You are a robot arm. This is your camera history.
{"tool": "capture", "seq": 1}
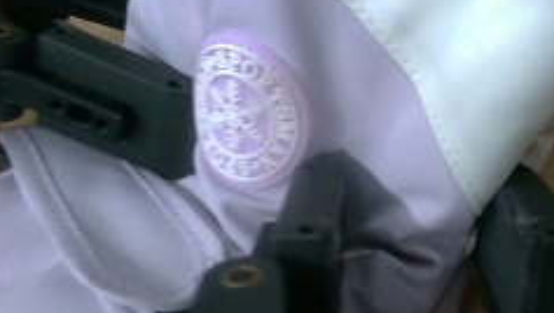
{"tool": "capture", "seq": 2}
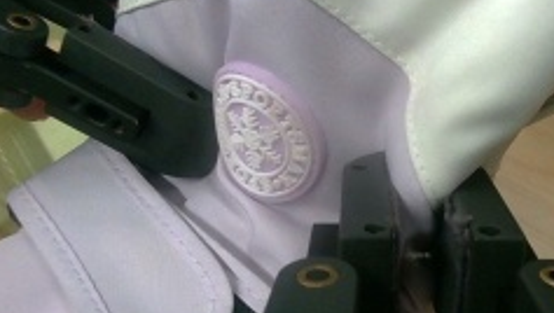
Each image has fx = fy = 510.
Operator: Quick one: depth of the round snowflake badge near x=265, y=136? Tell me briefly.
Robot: Looks like 0.103 meters.
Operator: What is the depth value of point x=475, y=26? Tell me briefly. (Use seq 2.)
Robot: I'd say 0.078 meters.
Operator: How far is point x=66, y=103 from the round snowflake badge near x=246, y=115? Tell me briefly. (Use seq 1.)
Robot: Close to 0.032 meters.
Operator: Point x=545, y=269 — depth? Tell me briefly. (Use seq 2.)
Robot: Somewhere near 0.067 meters.
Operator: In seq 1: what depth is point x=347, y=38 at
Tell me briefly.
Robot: I'd estimate 0.085 meters.
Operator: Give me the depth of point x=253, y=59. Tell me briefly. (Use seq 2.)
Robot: 0.097 meters, roughly.
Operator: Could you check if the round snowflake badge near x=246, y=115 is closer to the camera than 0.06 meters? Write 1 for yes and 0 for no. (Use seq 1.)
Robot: 0
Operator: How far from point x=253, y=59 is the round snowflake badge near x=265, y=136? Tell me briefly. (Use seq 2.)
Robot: Approximately 0.015 meters.
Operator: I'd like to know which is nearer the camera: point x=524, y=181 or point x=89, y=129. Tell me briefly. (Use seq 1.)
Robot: It's point x=524, y=181.
